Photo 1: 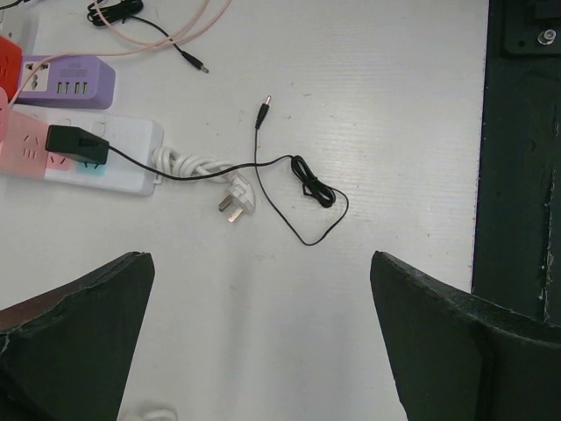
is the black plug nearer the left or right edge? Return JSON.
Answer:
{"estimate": "left"}
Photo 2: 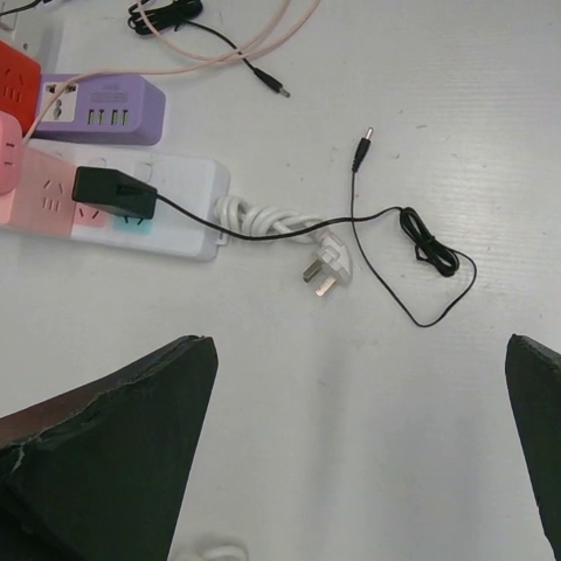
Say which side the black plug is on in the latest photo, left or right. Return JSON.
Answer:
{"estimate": "left"}
